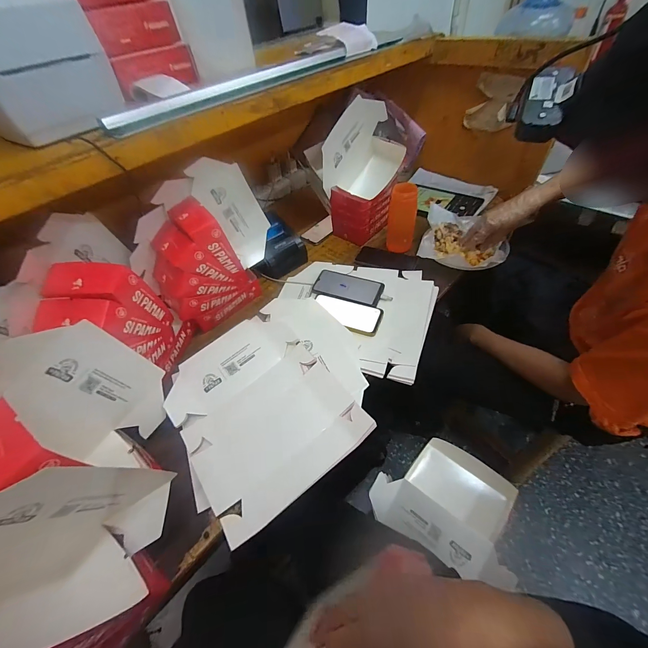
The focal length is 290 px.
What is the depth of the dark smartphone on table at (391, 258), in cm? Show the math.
Edge pixels: (355, 257), (419, 264)
Physical size across the view ≈ 17.6 cm
Apparent size = √((419 - 355)² + (264 - 257)²) = 64 px
Distance = focal length · physical size / apparent size = 290 · 17.6 / 64 = 79.8 cm
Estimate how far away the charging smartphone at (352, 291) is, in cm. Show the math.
Edge pixels: (315, 280), (381, 295)
Physical size across the view ≈ 17.3 cm
Apparent size = √((381 - 315)² + (295 - 280)²) = 68 px
Distance = focal length · physical size / apparent size = 290 · 17.3 / 68 = 73.8 cm
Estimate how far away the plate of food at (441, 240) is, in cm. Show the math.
Edge pixels: (426, 231), (508, 255)
Physical size across the view ≈ 22.9 cm
Apparent size = √((508 - 426)² + (255 - 231)²) = 85 px
Distance = focal length · physical size / apparent size = 290 · 22.9 / 85 = 78.1 cm
